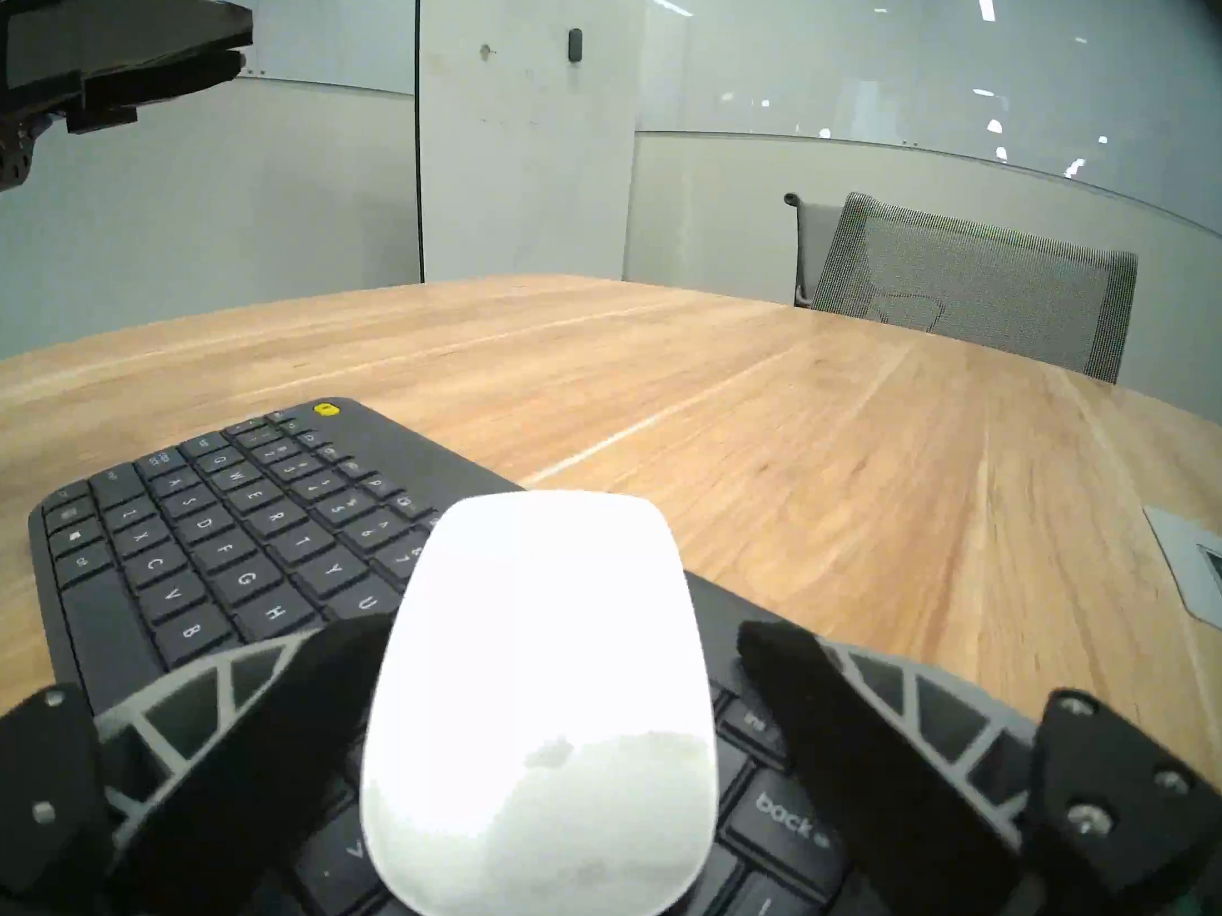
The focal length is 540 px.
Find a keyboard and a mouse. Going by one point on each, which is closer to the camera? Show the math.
Keyboard: pixel (210, 550), depth ≈ 14.5 cm
Mouse: pixel (540, 713), depth ≈ 8.4 cm
Depths: 8.4 < 14.5
Answer: mouse
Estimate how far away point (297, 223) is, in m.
1.736
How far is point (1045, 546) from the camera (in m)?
0.207
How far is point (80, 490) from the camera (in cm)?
17.2
